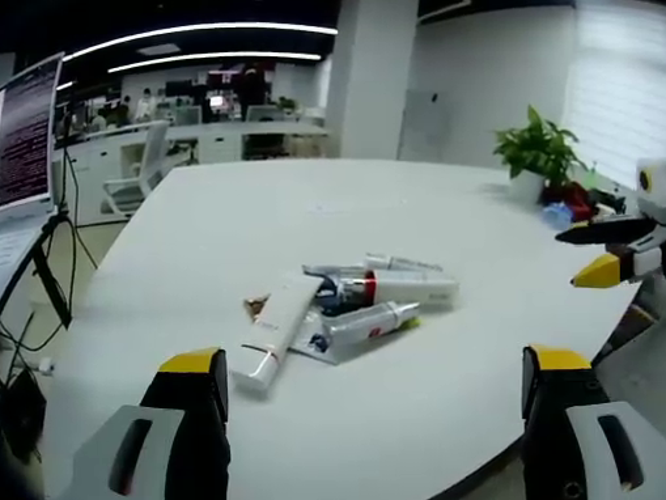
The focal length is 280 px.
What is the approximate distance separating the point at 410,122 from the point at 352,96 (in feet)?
3.89

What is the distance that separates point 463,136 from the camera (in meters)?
2.57

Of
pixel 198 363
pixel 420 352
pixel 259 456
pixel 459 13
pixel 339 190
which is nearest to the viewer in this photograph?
pixel 198 363

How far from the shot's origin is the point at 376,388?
253mm

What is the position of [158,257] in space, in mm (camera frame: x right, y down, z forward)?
(-315, 18, 427)

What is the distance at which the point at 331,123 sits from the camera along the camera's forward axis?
2847mm

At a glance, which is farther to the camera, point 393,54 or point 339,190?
point 393,54

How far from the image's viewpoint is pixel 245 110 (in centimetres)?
367.3

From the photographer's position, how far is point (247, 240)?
19.80 inches

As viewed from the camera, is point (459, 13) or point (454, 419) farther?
point (459, 13)

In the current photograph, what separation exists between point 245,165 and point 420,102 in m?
2.95

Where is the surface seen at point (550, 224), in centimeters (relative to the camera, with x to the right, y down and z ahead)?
(69.4, -7.3, 68.8)

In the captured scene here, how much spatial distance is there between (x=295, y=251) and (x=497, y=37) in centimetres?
303.1

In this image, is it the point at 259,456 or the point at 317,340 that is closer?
the point at 259,456

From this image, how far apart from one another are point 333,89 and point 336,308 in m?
3.00

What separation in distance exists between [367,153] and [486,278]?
8.940 ft

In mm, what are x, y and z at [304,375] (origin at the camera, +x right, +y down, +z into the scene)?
(-32, 128, 264)

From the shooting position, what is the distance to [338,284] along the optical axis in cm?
39.7

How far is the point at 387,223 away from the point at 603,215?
1.02 metres

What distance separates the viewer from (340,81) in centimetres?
253.7

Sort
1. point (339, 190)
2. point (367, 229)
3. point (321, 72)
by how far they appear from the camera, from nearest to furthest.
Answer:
point (367, 229) → point (339, 190) → point (321, 72)

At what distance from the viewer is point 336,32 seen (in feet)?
8.07

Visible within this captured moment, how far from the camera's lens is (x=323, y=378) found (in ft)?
0.86
